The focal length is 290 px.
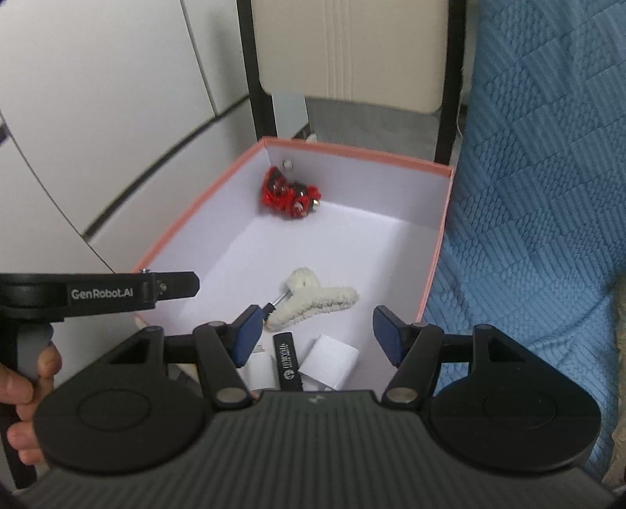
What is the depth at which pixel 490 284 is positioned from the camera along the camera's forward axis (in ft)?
1.20

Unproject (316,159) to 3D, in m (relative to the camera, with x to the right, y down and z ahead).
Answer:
(-0.001, -0.125, 0.405)

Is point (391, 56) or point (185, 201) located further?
point (185, 201)

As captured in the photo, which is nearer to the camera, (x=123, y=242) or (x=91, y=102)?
(x=91, y=102)

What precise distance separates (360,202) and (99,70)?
479 mm

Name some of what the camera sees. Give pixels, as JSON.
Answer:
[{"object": "black stick", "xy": [288, 364]}]

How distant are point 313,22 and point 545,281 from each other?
502 millimetres

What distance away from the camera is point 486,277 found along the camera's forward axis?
374 mm

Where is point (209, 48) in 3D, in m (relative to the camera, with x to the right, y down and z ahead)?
(-0.221, -0.407, 0.468)

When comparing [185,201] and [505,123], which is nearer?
[505,123]

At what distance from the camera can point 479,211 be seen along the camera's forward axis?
0.34 m

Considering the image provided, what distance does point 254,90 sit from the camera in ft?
1.40

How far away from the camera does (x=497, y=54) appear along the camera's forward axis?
8.68 inches

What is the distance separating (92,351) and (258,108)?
1.831 ft

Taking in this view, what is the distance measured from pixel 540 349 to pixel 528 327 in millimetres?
38

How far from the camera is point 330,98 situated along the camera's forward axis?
374 millimetres

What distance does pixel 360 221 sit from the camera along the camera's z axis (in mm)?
431

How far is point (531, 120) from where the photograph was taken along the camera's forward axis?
0.24 m
